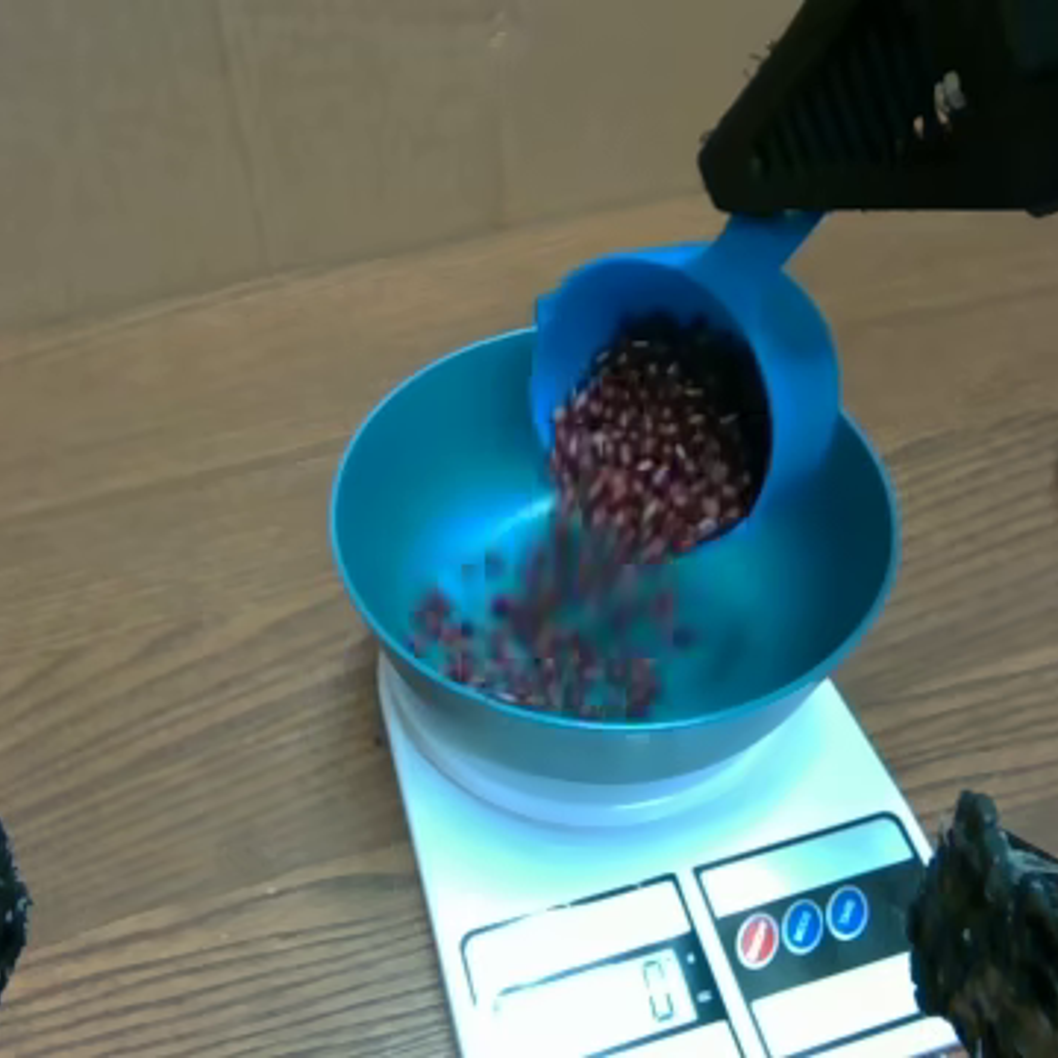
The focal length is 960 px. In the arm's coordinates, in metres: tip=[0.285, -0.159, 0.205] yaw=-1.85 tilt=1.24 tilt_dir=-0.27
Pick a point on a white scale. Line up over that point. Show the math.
White scale: at (662, 941)
Where the gripper would land: below the image
Gap right in the image ~ 0.048 m
Gap up in the image ~ 0.069 m
Image right, in the arm's axes = (cos(yaw), sin(yaw)) = (cos(-1.85), sin(-1.85)) = (-0.276, -0.961)
Image up, in the arm's axes = (-sin(yaw), cos(yaw)) = (0.961, -0.276)
Move = gap right * image right + gap up * image up = 0.048 * (-0.276, -0.961) + 0.069 * (0.961, -0.276) = (0.053, -0.065) m
Target = tip + move = (0.285, -0.159) + (0.053, -0.065) = (0.338, -0.224) m
Distance to move = sqrt(0.053**2 + (-0.065)**2) = 0.084 m
Already lined up (within 0.02 m)? 0.084 >= 0.02, so no
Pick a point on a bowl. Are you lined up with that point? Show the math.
Bowl: at (442, 486)
Where the gripper would land: below the image
Gap right in the image ~ -0.019 m
Gap up in the image ~ 0.216 m
Image right, in the arm's axes = (cos(yaw), sin(yaw)) = (cos(-1.85), sin(-1.85)) = (-0.276, -0.961)
Image up, in the arm's axes = (-sin(yaw), cos(yaw)) = (0.961, -0.276)
Move = gap right * image right + gap up * image up = -0.019 * (-0.276, -0.961) + 0.216 * (0.961, -0.276) = (0.213, -0.041) m
Target = tip + move = (0.285, -0.159) + (0.213, -0.041) = (0.498, -0.200) m
Distance to move = sqrt(0.213**2 + (-0.041)**2) = 0.217 m
Lined up (within 0.02 m)? 0.217 >= 0.02, so no
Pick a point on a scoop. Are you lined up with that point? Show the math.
Scoop: at (806, 354)
Where the gripper would land: below the image
Gap right in the image ~ 0.083 m
Gap up in the image ~ 0.167 m
Image right, in the arm's axes = (cos(yaw), sin(yaw)) = (cos(-1.85), sin(-1.85)) = (-0.276, -0.961)
Image up, in the arm's axes = (-sin(yaw), cos(yaw)) = (0.961, -0.276)
Move = gap right * image right + gap up * image up = 0.083 * (-0.276, -0.961) + 0.167 * (0.961, -0.276) = (0.138, -0.126) m
Target = tip + move = (0.285, -0.159) + (0.138, -0.126) = (0.423, -0.285) m
Distance to move = sqrt(0.138**2 + (-0.126)**2) = 0.187 m
Lined up (within 0.02 m)? 0.187 >= 0.02, so no
